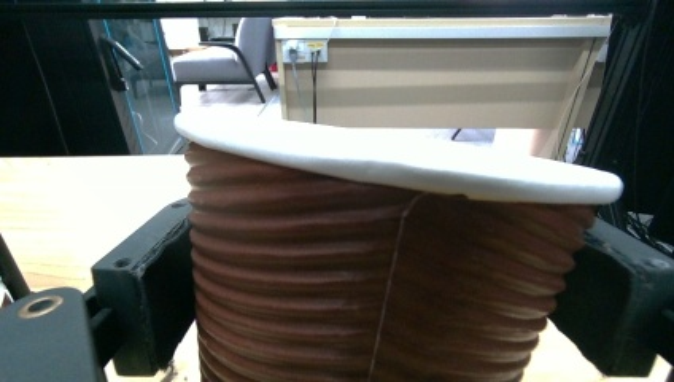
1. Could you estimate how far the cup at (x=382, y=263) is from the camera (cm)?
5.6 cm
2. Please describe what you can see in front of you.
A brown ridged paper cup with a white rim is between black gripper fingers above a light wooden surface, with a grey chair and a beige desk panel in the background.
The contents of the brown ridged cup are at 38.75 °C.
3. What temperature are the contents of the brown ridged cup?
38.75 °C
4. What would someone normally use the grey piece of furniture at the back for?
Sitting on
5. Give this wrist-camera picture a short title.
Brown ripple cup in the gripper
